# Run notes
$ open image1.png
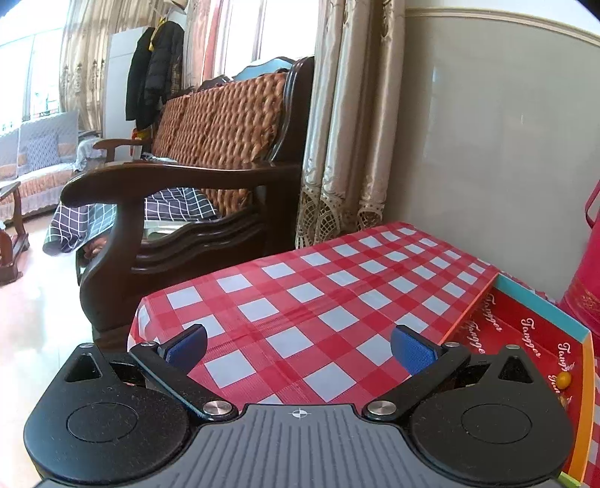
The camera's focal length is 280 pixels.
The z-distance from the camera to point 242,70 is 915 mm.
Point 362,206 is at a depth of 623 mm.
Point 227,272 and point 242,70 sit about 971 mm from each other.
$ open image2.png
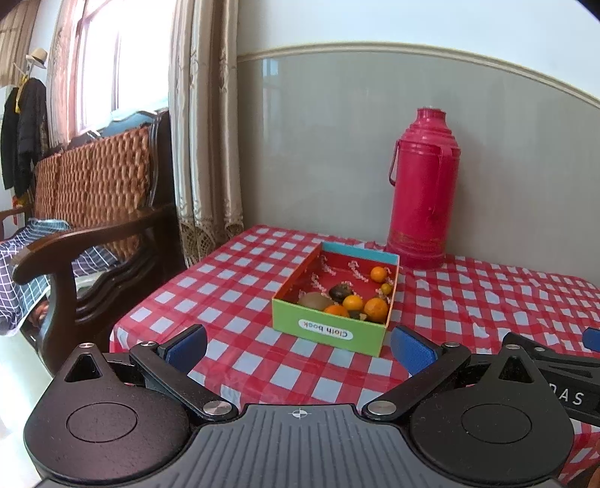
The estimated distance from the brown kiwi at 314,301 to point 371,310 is 88 mm.
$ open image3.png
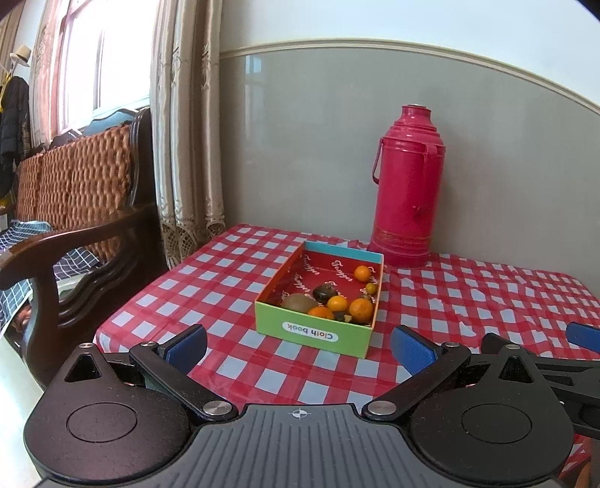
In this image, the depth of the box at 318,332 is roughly 360 mm.
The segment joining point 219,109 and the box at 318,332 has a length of 667 mm.
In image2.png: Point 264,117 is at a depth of 743 mm.
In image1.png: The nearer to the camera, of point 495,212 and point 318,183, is point 495,212.
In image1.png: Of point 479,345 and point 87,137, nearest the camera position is point 479,345.
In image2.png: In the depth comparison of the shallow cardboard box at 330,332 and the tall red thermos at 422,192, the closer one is the shallow cardboard box.
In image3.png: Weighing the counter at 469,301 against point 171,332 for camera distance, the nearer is point 171,332.
